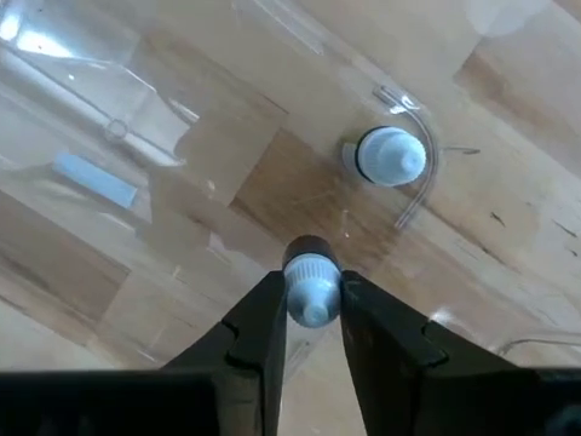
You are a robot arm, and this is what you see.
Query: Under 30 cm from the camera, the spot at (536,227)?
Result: yes
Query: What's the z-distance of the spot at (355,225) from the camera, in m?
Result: The spot at (355,225) sits about 0.165 m away.
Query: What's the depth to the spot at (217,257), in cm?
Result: The depth is 16.4 cm.
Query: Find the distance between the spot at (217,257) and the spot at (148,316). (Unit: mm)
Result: Roughly 40 mm in a straight line.
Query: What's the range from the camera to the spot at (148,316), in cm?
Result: I'd estimate 16.7 cm.
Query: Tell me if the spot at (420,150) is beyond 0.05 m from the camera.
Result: yes
